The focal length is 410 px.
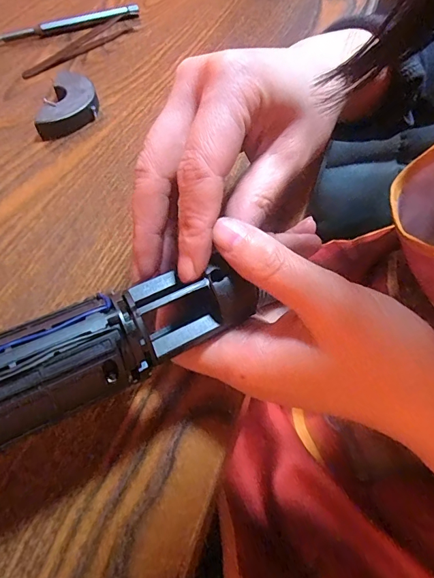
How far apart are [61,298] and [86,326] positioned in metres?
0.085

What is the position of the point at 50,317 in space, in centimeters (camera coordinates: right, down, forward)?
(-5.6, 0.8, 14.1)

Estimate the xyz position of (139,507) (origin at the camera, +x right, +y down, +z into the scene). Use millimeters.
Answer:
(-29, 79, 167)

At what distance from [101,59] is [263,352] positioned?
1.012ft

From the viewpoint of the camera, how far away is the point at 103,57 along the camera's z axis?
0.334 meters

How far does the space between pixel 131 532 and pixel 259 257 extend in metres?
0.110

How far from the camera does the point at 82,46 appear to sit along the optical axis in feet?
1.100

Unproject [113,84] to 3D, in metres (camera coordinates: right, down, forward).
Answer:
(-0.083, -0.166, 0.310)

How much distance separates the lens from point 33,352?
0.131 meters

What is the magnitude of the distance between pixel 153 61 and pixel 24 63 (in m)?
0.110

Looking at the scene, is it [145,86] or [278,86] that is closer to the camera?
[278,86]

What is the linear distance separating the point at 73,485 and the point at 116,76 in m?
0.288

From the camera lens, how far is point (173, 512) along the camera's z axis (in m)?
0.165

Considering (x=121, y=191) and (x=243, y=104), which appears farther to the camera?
(x=121, y=191)

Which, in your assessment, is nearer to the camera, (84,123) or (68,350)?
(68,350)

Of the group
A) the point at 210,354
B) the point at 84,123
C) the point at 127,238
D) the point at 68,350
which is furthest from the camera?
the point at 84,123

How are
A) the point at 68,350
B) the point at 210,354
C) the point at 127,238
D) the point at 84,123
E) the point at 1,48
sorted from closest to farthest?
1. the point at 68,350
2. the point at 210,354
3. the point at 127,238
4. the point at 84,123
5. the point at 1,48

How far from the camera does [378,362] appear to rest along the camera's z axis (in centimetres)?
14.7

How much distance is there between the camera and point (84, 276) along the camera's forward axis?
21.9cm

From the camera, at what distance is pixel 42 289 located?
0.711 ft

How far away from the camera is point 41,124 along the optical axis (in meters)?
0.268

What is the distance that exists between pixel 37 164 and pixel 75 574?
0.221 m

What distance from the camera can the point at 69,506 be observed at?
16.8cm
